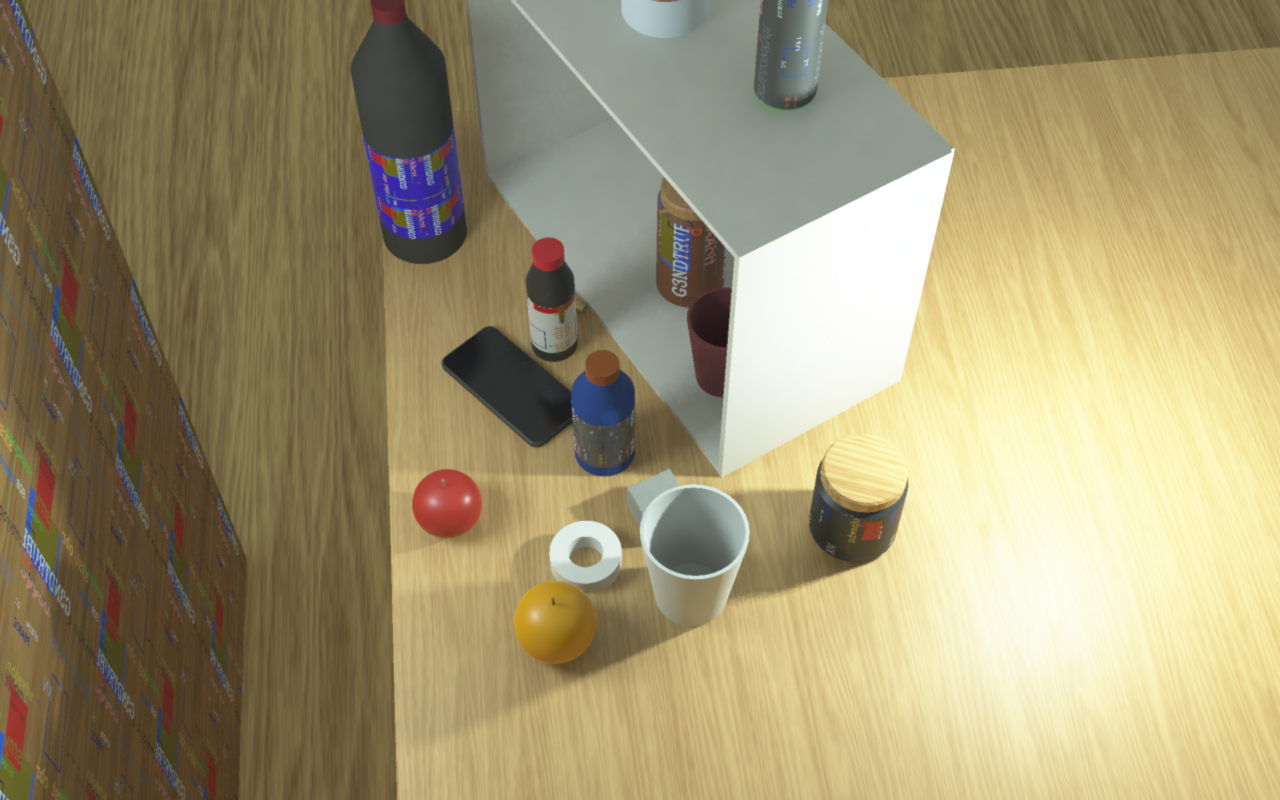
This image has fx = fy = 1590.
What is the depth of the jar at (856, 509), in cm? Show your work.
True size: about 11.6 cm
Endpoints: (847, 560), (870, 435)
Apparent size = sqrt((870 - 847)^2 + (560 - 435)^2) = 127 px
Depth = focal length * true size / apparent size = 1590 * 11.6 / 127 = 145.2 cm
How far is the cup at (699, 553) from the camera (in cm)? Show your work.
True size: about 12.0 cm
Endpoints: (683, 485), (715, 616)
Apparent size = sqrt((715 - 683)^2 + (616 - 485)^2) = 135 px
Depth = focal length * true size / apparent size = 1590 * 12.0 / 135 = 141.3 cm
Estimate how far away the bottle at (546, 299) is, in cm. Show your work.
True size: about 4.6 cm
Endpoints: (527, 300), (575, 298)
Apparent size = sqrt((575 - 527)^2 + (300 - 298)^2) = 48 px
Depth = focal length * true size / apparent size = 1590 * 4.6 / 48 = 152.4 cm
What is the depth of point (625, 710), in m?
1.35
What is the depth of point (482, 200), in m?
1.69
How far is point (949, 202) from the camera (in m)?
1.69
